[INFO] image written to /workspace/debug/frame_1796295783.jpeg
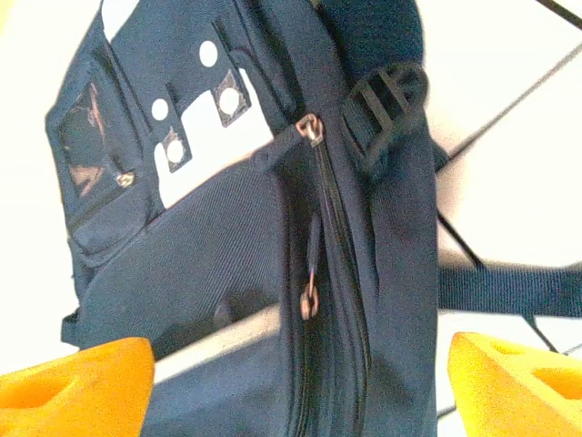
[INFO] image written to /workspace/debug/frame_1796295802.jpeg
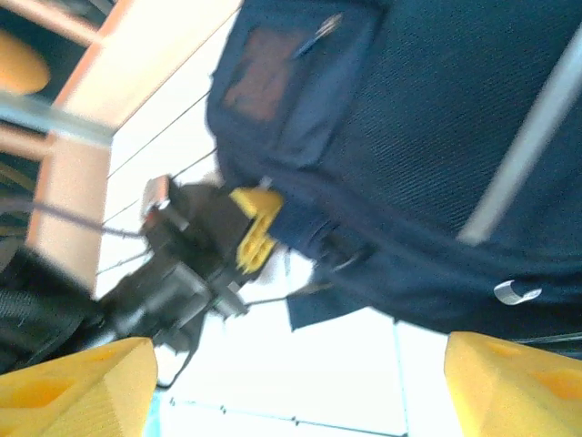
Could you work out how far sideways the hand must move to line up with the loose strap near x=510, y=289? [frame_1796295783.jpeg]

Looks like 10.2 centimetres right.

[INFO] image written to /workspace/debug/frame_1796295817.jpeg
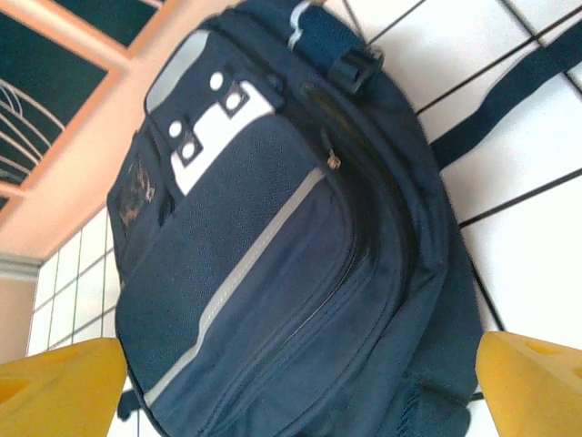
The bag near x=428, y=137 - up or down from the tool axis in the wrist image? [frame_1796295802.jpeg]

Go up.

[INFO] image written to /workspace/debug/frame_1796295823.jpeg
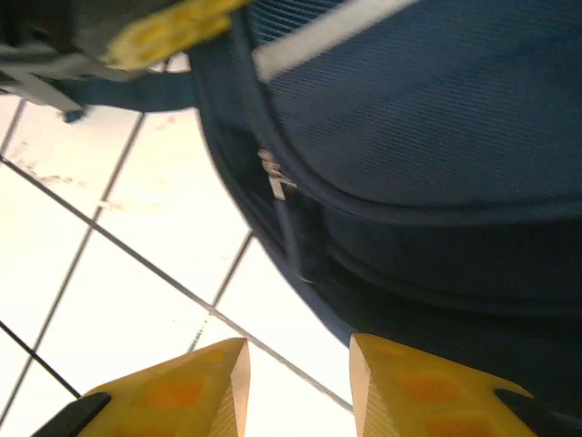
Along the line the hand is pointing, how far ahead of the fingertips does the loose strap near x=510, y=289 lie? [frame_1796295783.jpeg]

Roughly 7.0 centimetres ahead of the tips.

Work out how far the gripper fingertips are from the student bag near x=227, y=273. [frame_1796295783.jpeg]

15.1 centimetres away.

